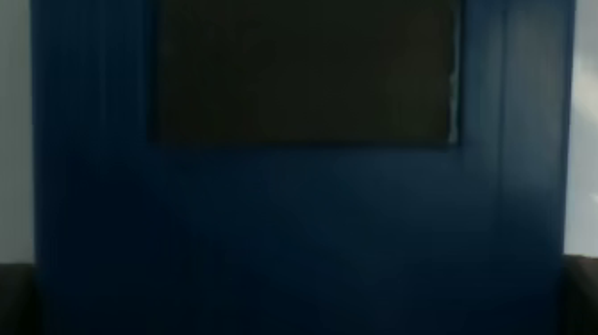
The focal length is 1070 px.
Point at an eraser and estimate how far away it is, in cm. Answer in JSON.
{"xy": [307, 116], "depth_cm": 10.6}
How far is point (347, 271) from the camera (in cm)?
10.8
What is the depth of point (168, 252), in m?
0.107
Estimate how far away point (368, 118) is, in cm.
10.6
